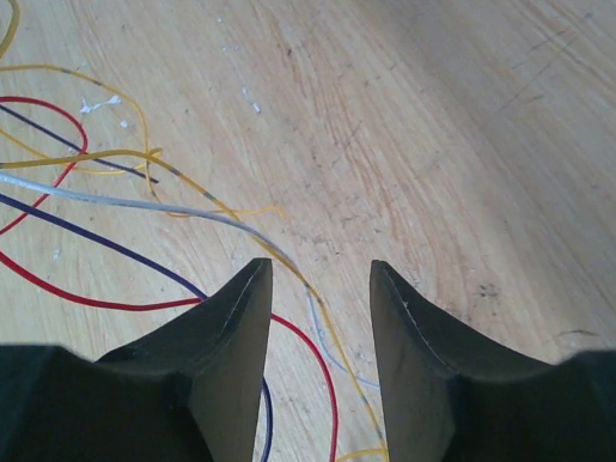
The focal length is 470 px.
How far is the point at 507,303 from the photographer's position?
22.3 cm

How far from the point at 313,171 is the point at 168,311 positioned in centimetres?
12.8

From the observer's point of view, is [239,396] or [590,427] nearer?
[590,427]

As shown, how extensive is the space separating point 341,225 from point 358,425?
0.346 feet

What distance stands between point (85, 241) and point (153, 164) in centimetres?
7.5

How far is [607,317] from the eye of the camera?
205 mm

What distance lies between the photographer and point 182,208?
1.025ft

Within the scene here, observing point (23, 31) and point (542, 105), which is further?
point (23, 31)

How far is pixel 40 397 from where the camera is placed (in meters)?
0.036

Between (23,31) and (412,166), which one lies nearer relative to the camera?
(412,166)

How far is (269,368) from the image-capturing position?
26.8cm

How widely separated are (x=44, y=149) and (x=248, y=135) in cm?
18.6

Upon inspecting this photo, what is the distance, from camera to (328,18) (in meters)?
0.293

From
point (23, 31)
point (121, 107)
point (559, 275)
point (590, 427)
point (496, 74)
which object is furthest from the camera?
point (23, 31)

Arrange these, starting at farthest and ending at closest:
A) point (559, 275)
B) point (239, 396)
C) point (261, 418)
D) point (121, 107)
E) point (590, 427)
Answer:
point (121, 107), point (261, 418), point (559, 275), point (239, 396), point (590, 427)

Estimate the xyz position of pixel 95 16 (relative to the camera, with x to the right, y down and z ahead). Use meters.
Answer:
(-0.173, -0.175, 0.384)

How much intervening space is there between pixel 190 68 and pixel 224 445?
11.84 inches

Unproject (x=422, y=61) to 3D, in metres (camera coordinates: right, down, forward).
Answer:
(0.066, -0.097, 0.262)

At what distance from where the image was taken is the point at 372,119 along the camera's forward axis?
26.9 cm

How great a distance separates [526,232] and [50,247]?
325 mm

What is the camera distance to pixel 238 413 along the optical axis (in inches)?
3.70

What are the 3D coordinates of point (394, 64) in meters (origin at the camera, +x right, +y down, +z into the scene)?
(0.050, -0.098, 0.269)

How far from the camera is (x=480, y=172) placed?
238 millimetres
